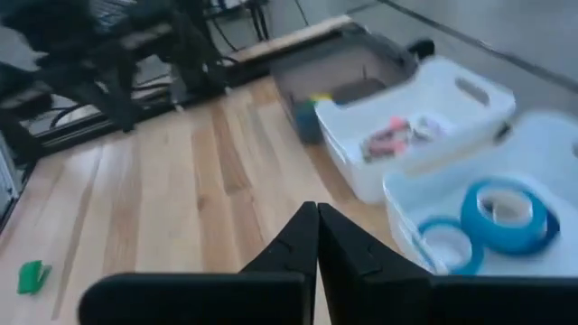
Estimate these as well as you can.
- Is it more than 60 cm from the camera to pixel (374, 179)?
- no
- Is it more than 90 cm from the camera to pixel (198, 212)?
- no
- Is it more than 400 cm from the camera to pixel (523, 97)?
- no
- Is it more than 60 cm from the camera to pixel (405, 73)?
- no
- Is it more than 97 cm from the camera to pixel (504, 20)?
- yes
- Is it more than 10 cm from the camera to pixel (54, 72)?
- yes
